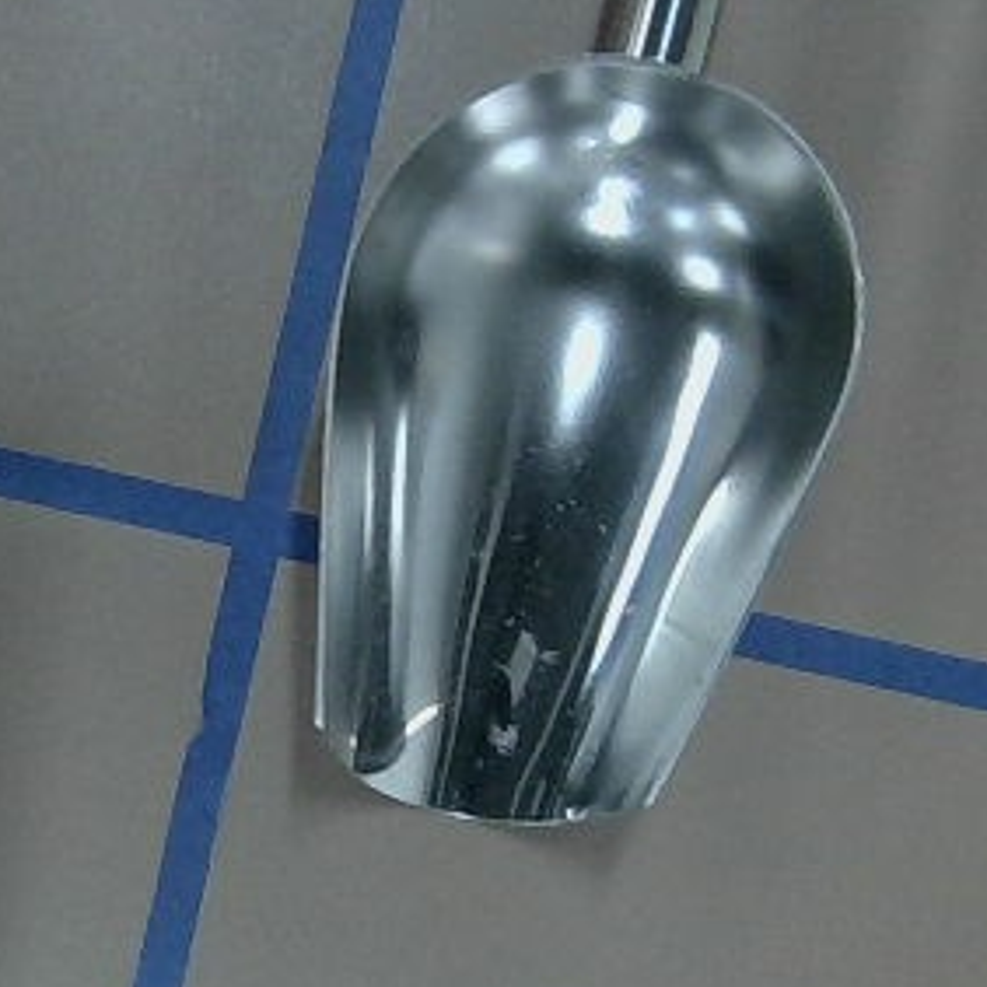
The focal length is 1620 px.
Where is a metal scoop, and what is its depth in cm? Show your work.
Position in the image: (596, 323)
Edge pixels: (350, 270), (856, 343)
Apparent size = sqrt((856 - 350)^2 + (343 - 270)^2) = 511 px
Real size: about 9.4 cm
Depth = focal length * real size / apparent size = 1620 * 9.4 / 511 = 29.8 cm
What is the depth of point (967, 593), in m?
0.34
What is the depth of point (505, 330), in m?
0.30
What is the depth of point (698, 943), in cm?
33.7
